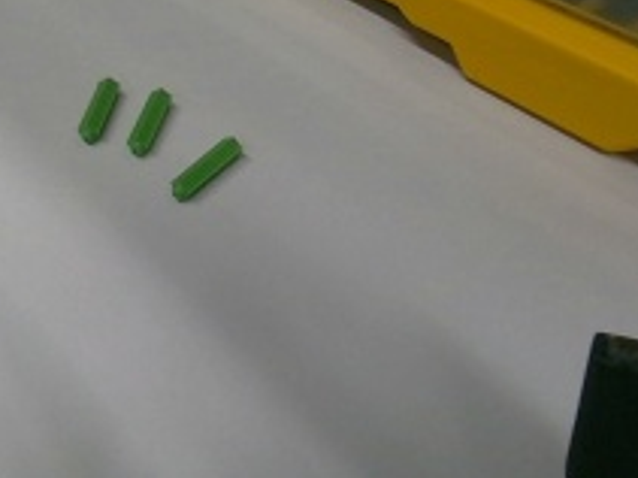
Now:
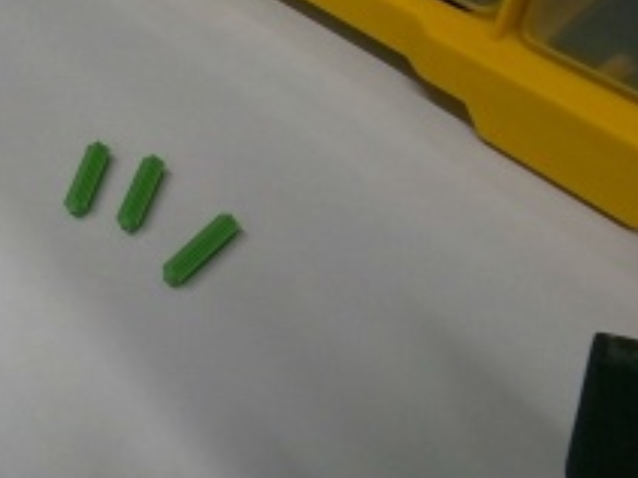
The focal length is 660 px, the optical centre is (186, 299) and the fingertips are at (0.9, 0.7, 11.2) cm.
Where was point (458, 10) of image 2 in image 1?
out of view
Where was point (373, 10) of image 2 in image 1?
out of view
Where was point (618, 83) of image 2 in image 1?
[595, 17]
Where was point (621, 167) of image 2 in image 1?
[597, 94]
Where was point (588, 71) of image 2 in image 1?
[566, 7]
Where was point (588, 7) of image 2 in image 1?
out of view
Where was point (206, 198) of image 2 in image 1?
[211, 126]
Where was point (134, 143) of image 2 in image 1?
[142, 81]
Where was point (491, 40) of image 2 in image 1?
out of view
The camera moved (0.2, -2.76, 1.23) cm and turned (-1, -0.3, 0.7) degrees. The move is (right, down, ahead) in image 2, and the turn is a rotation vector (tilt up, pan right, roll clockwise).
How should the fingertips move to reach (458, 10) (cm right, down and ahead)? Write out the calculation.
Same point in image 1: out of view, so can't triangulate
Depth: about 19.1 cm
Right of the camera = (x - centre x) * depth / focal length = (458 - 186) * 19.1 / 660 = 7.9 cm
Down from the camera = (y - centre y) * depth / focal length = (10 - 299) * 19.1 / 660 = -8.4 cm
From the fingertips = (right, down, depth) - fingertips = (7.9, -8.4, 19.1) - (0.9, 0.7, 11.2) = (7.0, -9.1, 7.9) cm
Is that point where the fingertips would close? no
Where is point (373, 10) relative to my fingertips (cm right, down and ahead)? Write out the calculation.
Same point in image 1: out of view, so can't triangulate
Depth: about 20.4 cm
Right of the camera = (x - centre x) * depth / focal length = (373 - 186) * 20.4 / 660 = 5.8 cm
Down from the camera = (y - centre y) * depth / focal length = (10 - 299) * 20.4 / 660 = -8.9 cm
From the fingertips = (right, down, depth) - fingertips = (5.8, -8.9, 20.4) - (0.9, 0.7, 11.2) = (4.9, -9.6, 9.2) cm
Is that point where the fingertips would close? no
